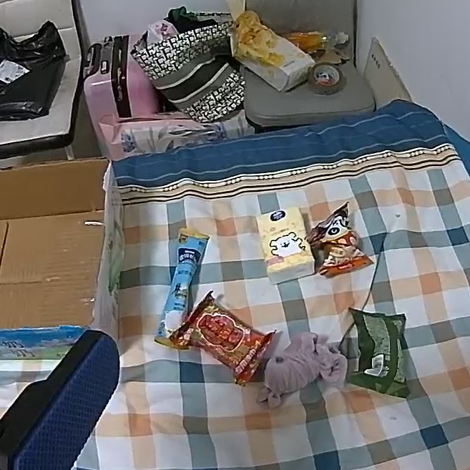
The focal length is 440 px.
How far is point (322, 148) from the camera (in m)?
0.744
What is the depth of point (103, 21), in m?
1.341
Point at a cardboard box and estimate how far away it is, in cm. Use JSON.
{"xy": [9, 262], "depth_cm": 55.6}
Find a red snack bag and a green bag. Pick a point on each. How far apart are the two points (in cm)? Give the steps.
Red snack bag: at (212, 327), depth ~ 52.3 cm
Green bag: at (383, 355), depth ~ 51.1 cm
Gap across the image ~ 21.2 cm
Depth gap = 52.3 - 51.1 = 1.2 cm
Total distance = sqrt(gap across the image**2 + depth gap**2) = sqrt(21.2**2 + 1.2**2) = 21.2 cm
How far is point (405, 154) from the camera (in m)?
0.732
